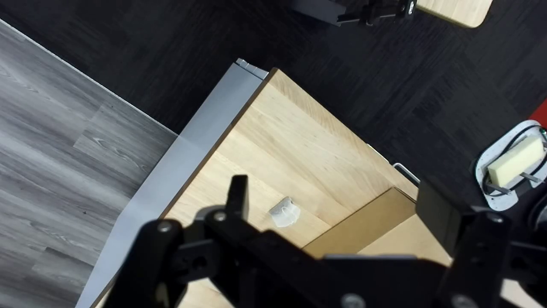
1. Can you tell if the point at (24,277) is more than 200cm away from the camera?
no
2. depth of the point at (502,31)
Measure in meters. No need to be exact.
1.49m
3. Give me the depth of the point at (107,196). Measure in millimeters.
1346mm
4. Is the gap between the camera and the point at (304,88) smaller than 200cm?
yes
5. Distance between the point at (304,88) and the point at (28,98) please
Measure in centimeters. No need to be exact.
106cm
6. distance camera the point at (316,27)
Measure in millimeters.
1284mm
